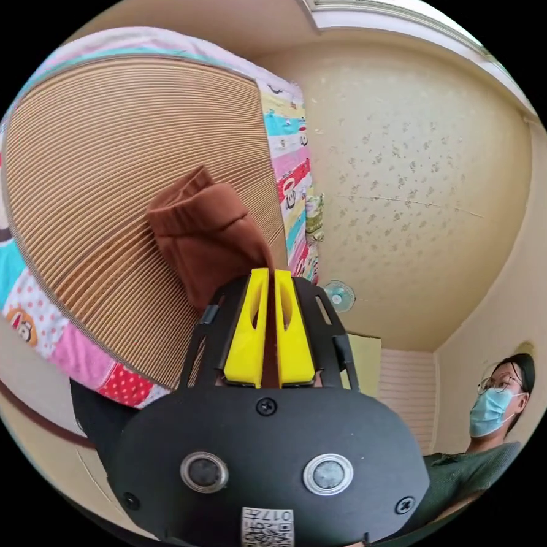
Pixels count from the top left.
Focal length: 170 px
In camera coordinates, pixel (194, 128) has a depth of 30.1 cm.
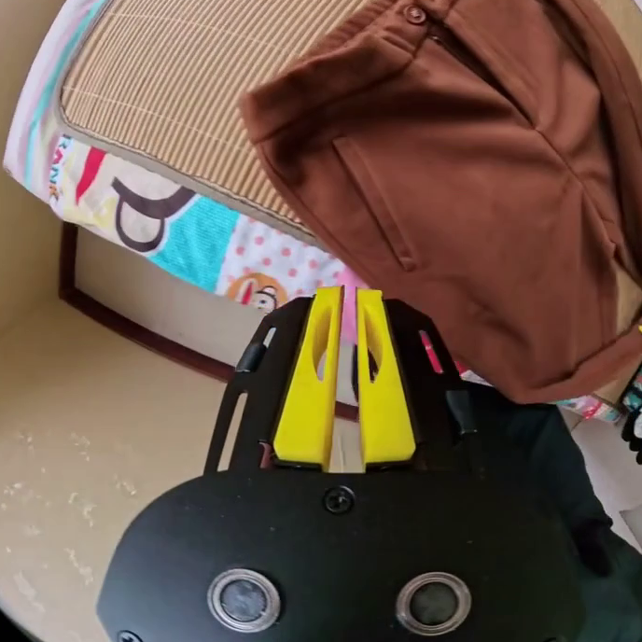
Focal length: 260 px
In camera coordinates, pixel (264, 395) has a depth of 7.9 cm.
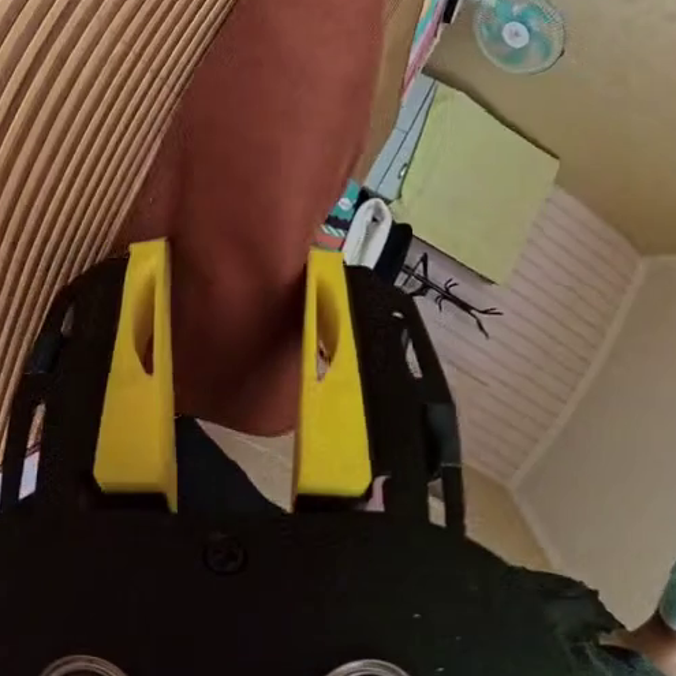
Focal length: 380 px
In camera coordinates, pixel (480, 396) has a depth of 314.9 cm.
